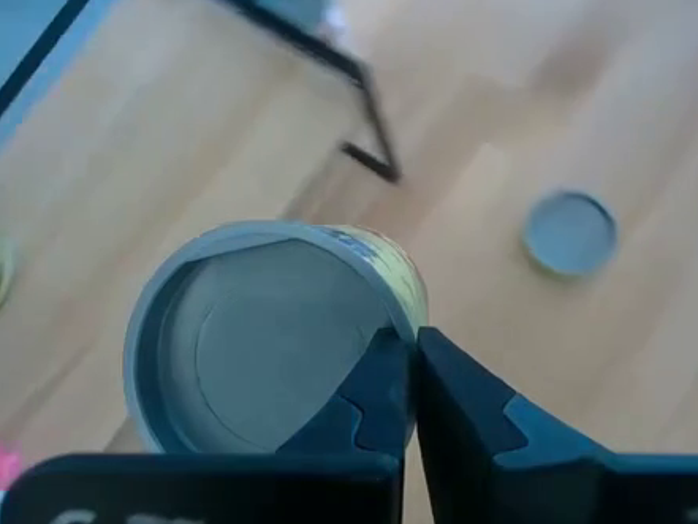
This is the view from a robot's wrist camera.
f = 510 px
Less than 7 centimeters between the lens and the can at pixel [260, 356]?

no

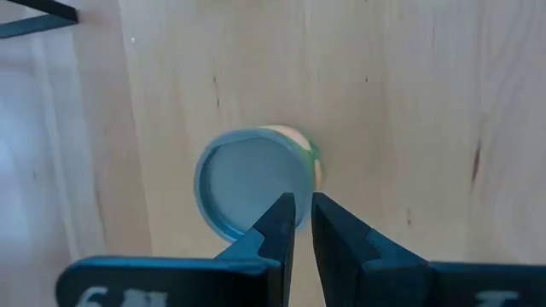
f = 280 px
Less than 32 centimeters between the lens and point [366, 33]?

yes

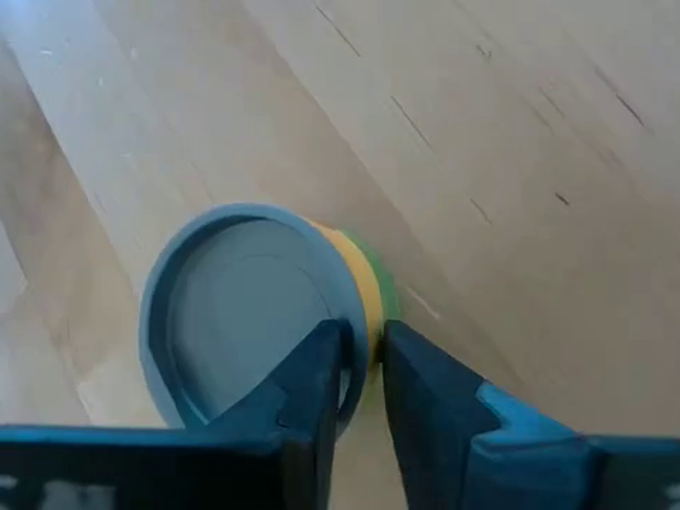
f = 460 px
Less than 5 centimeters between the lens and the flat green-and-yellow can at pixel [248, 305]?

no

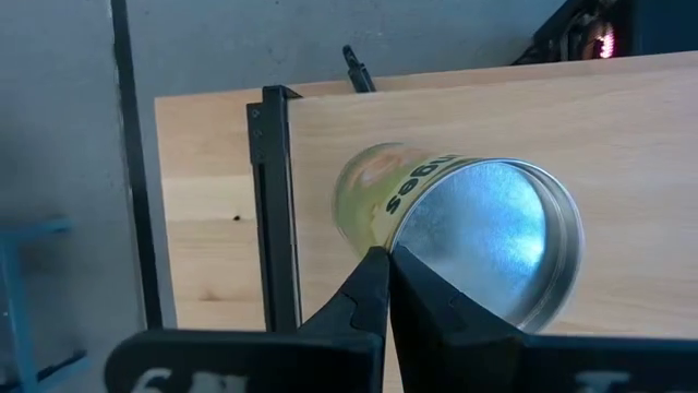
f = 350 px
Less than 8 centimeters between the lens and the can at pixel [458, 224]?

no

